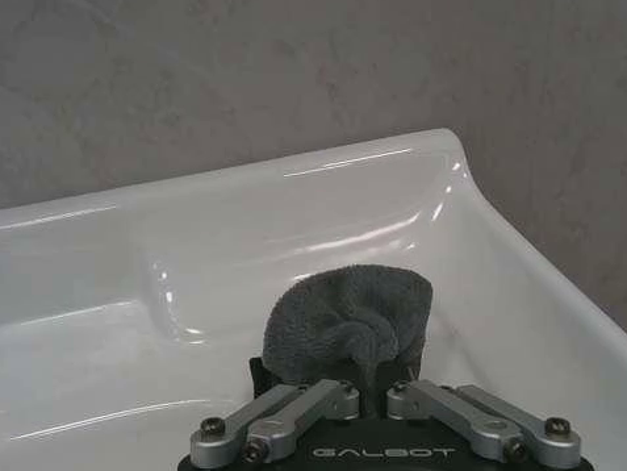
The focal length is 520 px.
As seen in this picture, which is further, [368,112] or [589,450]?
[368,112]

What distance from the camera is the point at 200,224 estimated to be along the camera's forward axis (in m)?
0.326

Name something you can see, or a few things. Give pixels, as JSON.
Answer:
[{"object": "dark towel", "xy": [351, 321]}]

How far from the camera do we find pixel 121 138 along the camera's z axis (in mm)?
317

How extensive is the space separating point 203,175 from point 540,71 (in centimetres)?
24.6

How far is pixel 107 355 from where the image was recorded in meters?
0.307

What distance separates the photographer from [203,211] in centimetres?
32.6

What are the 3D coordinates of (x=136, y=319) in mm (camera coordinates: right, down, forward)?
(-111, 53, 327)

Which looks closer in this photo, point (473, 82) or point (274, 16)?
point (274, 16)

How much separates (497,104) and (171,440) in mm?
303

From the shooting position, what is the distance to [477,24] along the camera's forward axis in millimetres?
331

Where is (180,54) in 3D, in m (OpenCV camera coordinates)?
(-0.075, -0.103, 0.300)

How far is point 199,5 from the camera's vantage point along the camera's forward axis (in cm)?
29.0

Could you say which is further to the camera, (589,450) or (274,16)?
(274,16)

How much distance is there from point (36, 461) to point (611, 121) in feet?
1.474

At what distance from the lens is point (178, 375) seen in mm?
291

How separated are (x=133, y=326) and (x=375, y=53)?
22.8cm

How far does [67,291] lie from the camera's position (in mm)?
328
